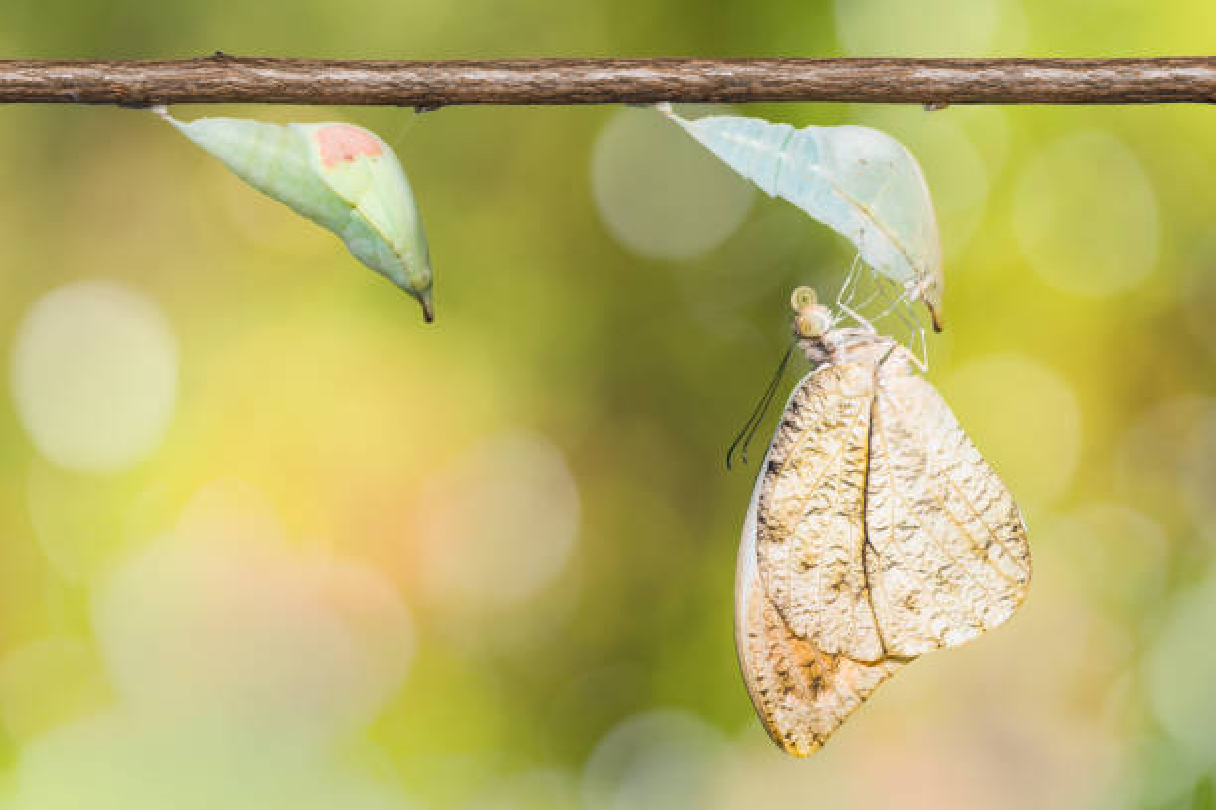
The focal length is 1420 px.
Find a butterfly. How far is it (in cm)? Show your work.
Position in the image: (863, 535)
Edges: (811, 753), (895, 340)
Span in the image = sqrt((895 - 811)^2 + (753 - 340)^2) = 421 px
Real span: about 4.7 cm
Distance from the camera = focal length * real span / span in the image = 1420 * 4.7 / 421 = 15.9 cm
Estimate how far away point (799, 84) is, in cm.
13.1
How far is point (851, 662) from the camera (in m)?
0.16
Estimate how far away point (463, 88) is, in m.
0.13
